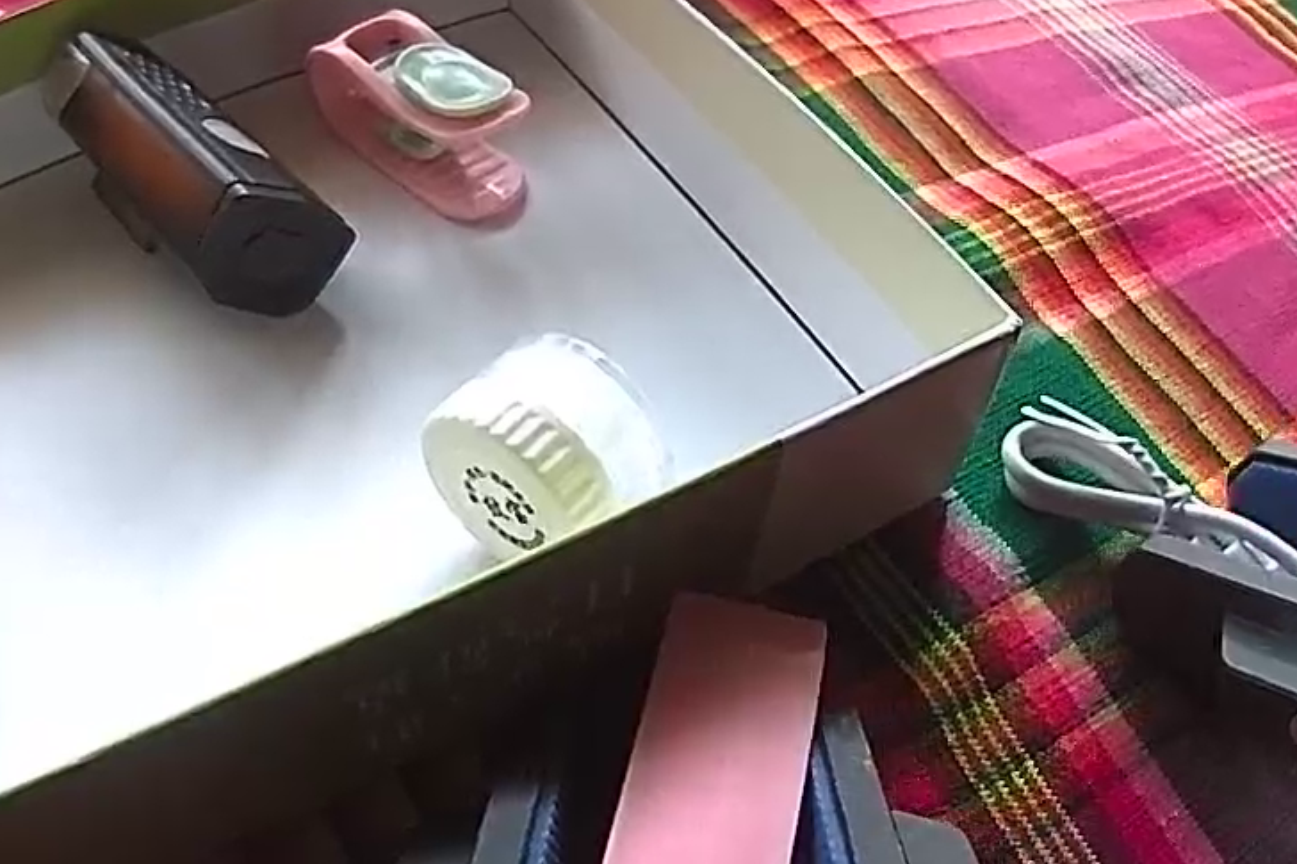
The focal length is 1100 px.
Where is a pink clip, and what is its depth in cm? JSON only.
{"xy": [426, 118], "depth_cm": 16.8}
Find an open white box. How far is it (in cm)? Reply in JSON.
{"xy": [774, 100], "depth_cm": 15.4}
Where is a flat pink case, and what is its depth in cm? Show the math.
Pixel: (702, 813)
Edges: (615, 805), (795, 850)
Span in pixels = sqrt((795 - 615)^2 + (850 - 805)^2) = 186 px
Physical span: about 1.8 cm
Depth = focal length * physical span / span in pixels = 1100 * 1.8 / 186 = 10.6 cm
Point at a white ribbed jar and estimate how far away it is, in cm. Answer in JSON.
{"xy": [542, 448], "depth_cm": 12.1}
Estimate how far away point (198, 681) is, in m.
0.13
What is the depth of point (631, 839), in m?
0.10
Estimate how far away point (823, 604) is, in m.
0.14
